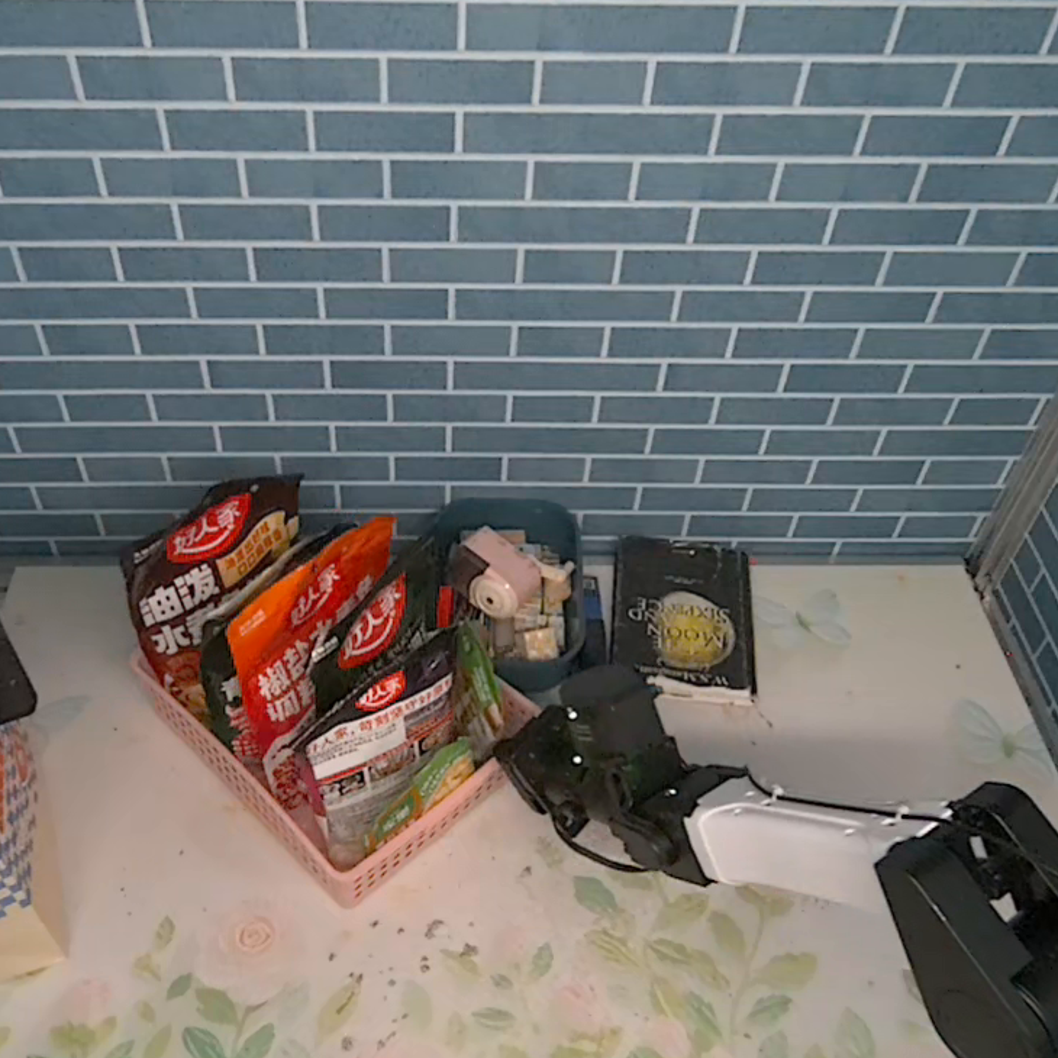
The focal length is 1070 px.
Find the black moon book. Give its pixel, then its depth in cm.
(681, 609), 117.1 cm
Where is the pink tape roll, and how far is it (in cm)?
(509, 581), 111.3 cm
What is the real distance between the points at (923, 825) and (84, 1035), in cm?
68.1
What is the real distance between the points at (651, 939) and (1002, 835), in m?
0.443
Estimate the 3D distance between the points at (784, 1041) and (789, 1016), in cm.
2.0
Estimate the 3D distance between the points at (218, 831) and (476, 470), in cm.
48.0
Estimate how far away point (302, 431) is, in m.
1.126
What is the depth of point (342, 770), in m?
0.884
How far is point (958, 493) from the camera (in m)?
1.209
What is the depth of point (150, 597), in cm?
95.0
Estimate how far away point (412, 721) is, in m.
0.892
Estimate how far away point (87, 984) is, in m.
0.916
